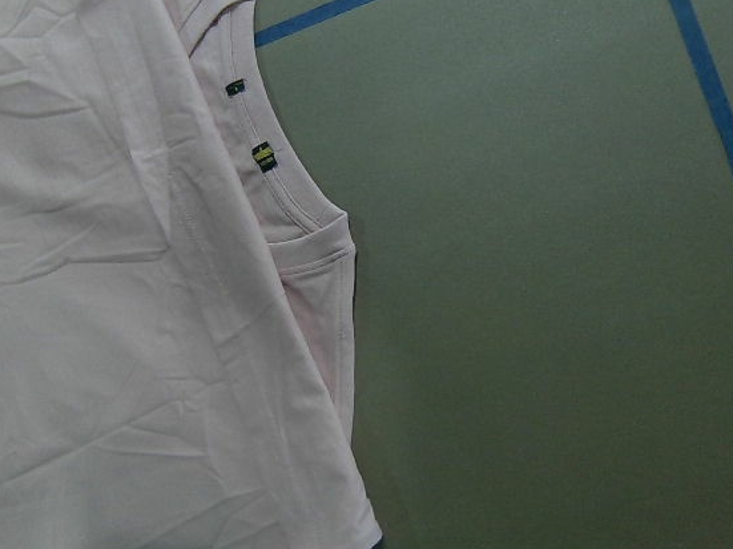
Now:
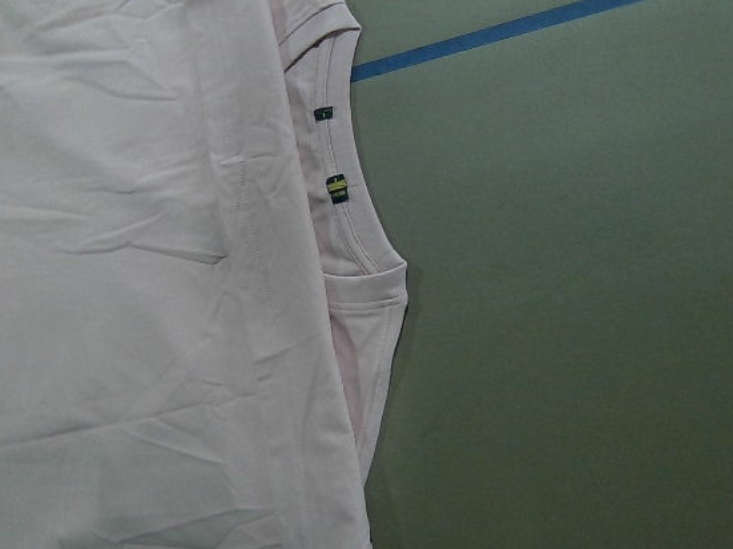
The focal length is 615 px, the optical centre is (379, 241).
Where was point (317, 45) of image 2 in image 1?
[215, 24]
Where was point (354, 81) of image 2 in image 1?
[261, 47]
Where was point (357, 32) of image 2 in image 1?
[252, 2]
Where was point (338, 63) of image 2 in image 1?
[240, 36]
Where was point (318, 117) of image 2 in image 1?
[231, 92]
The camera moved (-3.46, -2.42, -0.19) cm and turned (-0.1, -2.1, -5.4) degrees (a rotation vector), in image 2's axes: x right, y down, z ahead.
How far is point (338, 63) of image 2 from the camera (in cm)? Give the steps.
In image 1: (240, 36)
Lens distortion: small
Corrected for the turn = (240, 36) rotated by (0.1, 2.1, 5.4) degrees = (283, 25)
Shift in x = 283 - 338 = -55 px
Pixels from centre = 283 - 379 = -96 px
Depth = (focal length * move right - pixels from centre * move ahead) / shift = (615 * (-3.46) - (-96) * (-0.19)) / (-55) = (-2127.9 - 18.24) / (-55) = -2146.14 / (-55) = 39.0 cm
